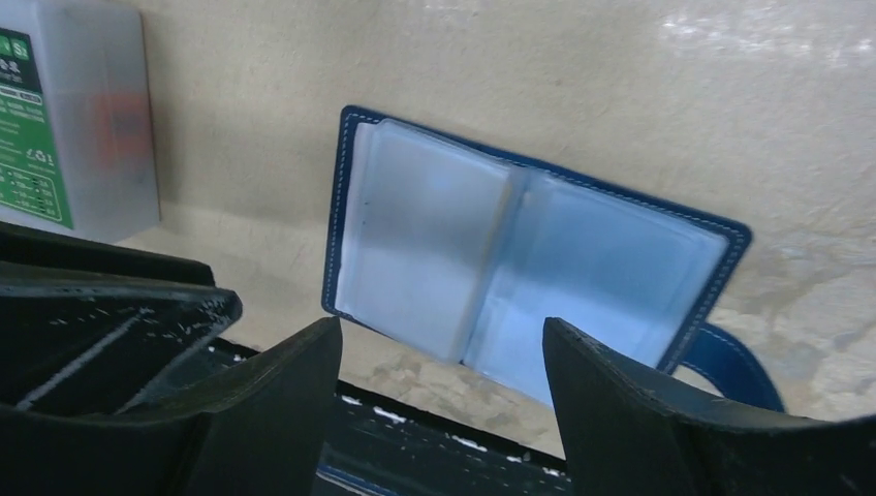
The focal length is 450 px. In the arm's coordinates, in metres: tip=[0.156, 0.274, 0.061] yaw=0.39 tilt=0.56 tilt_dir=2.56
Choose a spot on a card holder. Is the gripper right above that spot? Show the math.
Card holder: at (488, 242)
Where the gripper would land: (476, 283)
Offset right in the image ≈ 0.004 m
Offset up in the image ≈ 0.019 m
Image right, in the arm's axes = (cos(yaw), sin(yaw)) = (cos(0.39), sin(0.39)) = (0.925, 0.380)
Image up, in the arm's axes = (-sin(yaw), cos(yaw)) = (-0.380, 0.925)
Move = offset right × image right + offset up × image up = 0.004 × (0.925, 0.380) + 0.019 × (-0.380, 0.925) = (-0.004, 0.019) m
New position = tip + move = (0.156, 0.274) + (-0.004, 0.019) = (0.152, 0.293) m
Distance to move = √((-0.004)² + 0.019²) = 0.019 m
Lined up (within 0.02 m)? 0.019 < 0.02, so yes
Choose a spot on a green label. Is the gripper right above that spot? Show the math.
Green label: at (31, 183)
Where the gripper would land: (476, 283)
Offset right in the image ≈ -0.191 m
Offset up in the image ≈ 0.037 m
Image right, in the arm's axes = (cos(yaw), sin(yaw)) = (cos(0.39), sin(0.39)) = (0.925, 0.380)
Image up, in the arm's axes = (-sin(yaw), cos(yaw)) = (-0.380, 0.925)
Move = offset right × image right + offset up × image up = -0.191 × (0.925, 0.380) + 0.037 × (-0.380, 0.925) = (-0.191, -0.038) m
New position = tip + move = (0.156, 0.274) + (-0.191, -0.038) = (-0.035, 0.236) m
Distance to move = √((-0.191)² + (-0.038)²) = 0.195 m
Lined up (within 0.02 m)? 0.195 ≥ 0.02, so no
